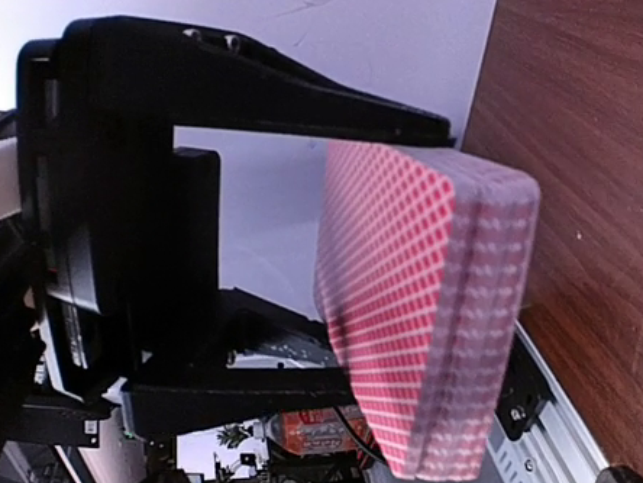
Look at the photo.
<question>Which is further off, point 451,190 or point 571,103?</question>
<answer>point 571,103</answer>
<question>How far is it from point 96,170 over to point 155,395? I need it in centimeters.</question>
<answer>about 5.8 centimeters</answer>
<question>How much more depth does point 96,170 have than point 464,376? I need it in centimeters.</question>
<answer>about 2.3 centimeters</answer>
